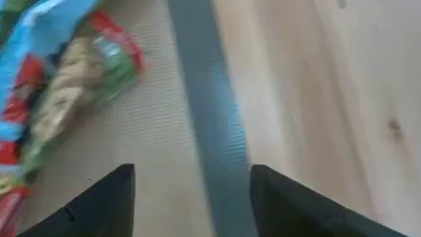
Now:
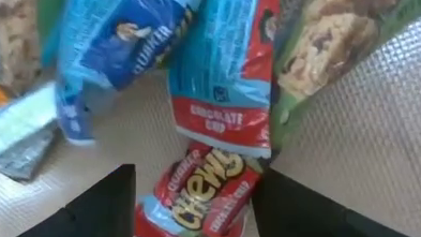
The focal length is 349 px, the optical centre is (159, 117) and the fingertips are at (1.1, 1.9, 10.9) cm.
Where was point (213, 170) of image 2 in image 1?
out of view
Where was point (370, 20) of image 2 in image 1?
[88, 93]
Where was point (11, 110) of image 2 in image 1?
out of view
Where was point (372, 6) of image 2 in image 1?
[91, 84]
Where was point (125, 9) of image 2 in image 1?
out of view
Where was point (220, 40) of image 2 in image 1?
out of view
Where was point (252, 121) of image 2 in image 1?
[5, 150]
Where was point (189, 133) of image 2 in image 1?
out of view
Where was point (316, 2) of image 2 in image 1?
[58, 79]
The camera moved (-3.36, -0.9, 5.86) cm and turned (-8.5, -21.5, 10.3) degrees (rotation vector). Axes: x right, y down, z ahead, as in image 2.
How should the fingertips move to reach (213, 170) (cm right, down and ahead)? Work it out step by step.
Match in image 1: out of view, so can't triangulate
Depth by eye ≈ 10.8 cm
Right of the camera = (x − centre x) × depth / focal length = (213 − 159) × 10.8 / 349 = 1.7 cm
Down from the camera = (y − centre y) × depth / focal length = (170 − 117) × 10.8 / 349 = 1.6 cm
From the fingertips = (right, down, depth) − fingertips = (1.7, 1.6, 10.8) − (1.1, 1.9, 10.9) = (0.6, -0.3, -0.1) cm
Is that point where the fingertips would close? yes
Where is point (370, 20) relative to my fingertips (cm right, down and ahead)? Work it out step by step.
Match in image 1: (88, 93)
Lens distortion: small
Corrected for the turn = (88, 93) rotated by (8.5, 21.5, -10.3) degrees = (212, 42)
Parallax in x = 212 − 370 = -158 px
Pixels from centre = 212 − 159 = 53 px
Depth = (focal length × move right − pixels from centre × move ahead) / parallax = (349 × (-3.36) − 53 × 5.86) / (-158) = (-1172.64 − 310.58) / (-158) = -1483.22 / (-158) = 9.4 cm
Right of the camera = (x − centre x) × depth / focal length = (370 − 159) × 9.4 / 349 = 5.7 cm
Down from the camera = (y − centre y) × depth / focal length = (20 − 117) × 9.4 / 349 = -2.6 cm
From the fingertips = (right, down, depth) − fingertips = (5.7, -2.6, 9.4) − (1.1, 1.9, 10.9) = (4.6, -4.5, -1.5) cm
Is that point where the fingertips would close? no
